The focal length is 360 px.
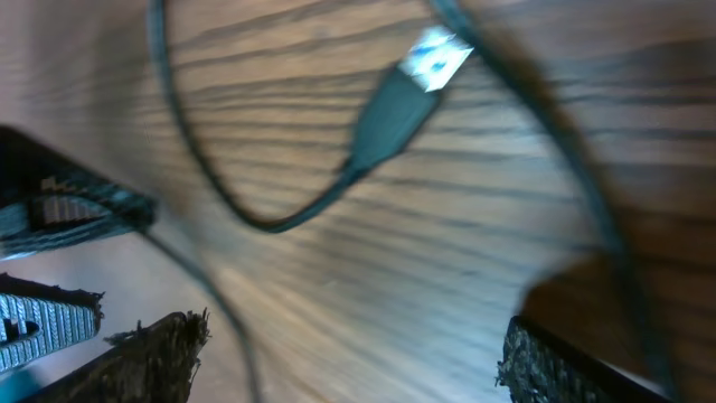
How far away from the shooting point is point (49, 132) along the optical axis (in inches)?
10.63

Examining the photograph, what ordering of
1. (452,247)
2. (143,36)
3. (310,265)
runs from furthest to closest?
1. (143,36)
2. (310,265)
3. (452,247)

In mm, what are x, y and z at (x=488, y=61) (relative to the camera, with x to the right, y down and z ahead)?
(32, -33, 87)

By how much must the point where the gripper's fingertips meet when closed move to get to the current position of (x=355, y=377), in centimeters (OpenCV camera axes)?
(0.0, 3.6, 4.9)

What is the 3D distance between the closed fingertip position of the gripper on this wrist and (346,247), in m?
0.038

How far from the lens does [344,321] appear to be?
0.139m

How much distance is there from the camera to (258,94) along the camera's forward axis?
13.4 centimetres

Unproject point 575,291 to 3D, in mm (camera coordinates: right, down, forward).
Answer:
(55, 23, 89)

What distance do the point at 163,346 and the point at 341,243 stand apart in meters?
0.066

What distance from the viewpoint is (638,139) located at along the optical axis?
0.245 feet

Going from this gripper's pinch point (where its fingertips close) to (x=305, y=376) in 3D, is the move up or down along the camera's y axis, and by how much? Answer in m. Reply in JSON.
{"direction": "down", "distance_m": 0.045}

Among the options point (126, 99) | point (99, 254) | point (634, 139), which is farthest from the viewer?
point (99, 254)

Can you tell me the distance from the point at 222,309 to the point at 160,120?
0.331 ft

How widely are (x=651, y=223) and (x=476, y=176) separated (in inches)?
1.52

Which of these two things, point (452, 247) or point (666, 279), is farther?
point (452, 247)

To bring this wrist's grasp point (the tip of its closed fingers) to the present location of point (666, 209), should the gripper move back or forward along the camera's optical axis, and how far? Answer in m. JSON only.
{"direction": "back", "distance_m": 0.020}

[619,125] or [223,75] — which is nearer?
[619,125]

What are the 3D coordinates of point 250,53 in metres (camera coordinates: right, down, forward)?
(-0.038, -0.053, 0.131)

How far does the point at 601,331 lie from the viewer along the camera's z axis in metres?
0.088

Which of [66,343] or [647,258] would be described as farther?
[66,343]

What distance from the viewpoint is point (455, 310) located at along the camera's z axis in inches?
4.32

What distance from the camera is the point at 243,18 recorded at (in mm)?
129

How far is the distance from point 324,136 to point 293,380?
117mm

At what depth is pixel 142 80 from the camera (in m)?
0.177

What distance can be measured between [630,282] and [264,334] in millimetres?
147

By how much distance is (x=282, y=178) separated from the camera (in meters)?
0.138
